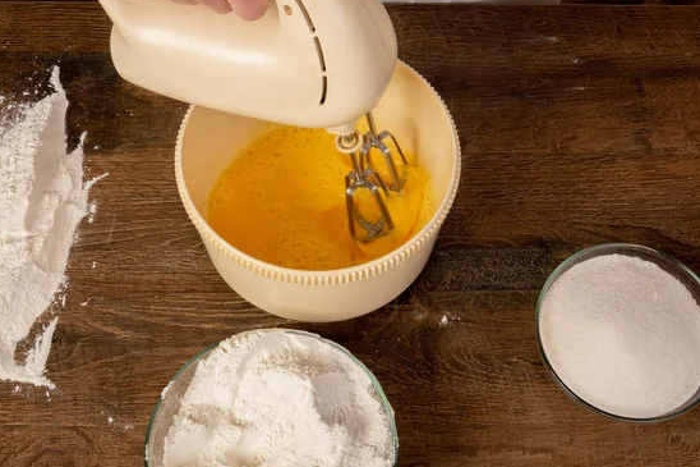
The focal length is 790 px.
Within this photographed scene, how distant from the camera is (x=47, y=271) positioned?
816 mm

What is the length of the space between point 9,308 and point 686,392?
0.66 metres

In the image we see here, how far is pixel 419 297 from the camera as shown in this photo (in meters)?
0.81

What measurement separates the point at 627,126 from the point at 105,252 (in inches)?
23.1

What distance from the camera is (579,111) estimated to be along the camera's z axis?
896mm

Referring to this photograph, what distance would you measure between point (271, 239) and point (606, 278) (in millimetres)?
331

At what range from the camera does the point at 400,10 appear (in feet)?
3.11

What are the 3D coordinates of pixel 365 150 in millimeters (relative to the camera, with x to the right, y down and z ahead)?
(15, -79, 755)

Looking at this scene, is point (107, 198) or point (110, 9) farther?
point (107, 198)

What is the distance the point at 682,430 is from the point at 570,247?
0.21 meters

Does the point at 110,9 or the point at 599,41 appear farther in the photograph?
the point at 599,41

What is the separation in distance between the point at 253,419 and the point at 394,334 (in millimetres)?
176

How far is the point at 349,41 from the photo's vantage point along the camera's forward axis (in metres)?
0.56

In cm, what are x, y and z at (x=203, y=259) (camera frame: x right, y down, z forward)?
(-15, 3, 83)

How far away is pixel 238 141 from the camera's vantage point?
0.83 metres

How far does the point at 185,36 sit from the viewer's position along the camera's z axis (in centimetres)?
61

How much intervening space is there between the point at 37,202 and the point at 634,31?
71 cm

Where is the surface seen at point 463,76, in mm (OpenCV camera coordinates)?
(130, -181, 914)

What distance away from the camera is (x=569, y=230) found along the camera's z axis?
2.75ft

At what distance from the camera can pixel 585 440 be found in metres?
0.75
